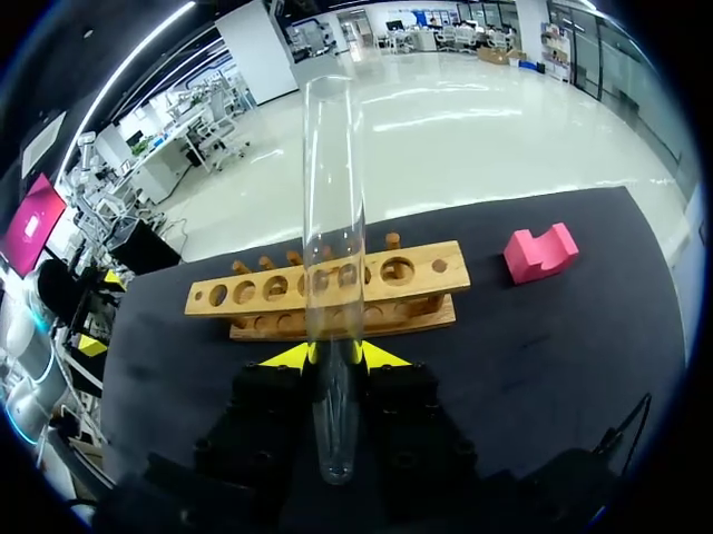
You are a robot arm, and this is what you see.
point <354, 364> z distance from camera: 0.09 m
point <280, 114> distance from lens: 3.20 m
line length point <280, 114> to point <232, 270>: 3.83 m
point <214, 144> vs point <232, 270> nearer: point <232, 270>
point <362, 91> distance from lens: 2.94 m
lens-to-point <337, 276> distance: 0.10 m
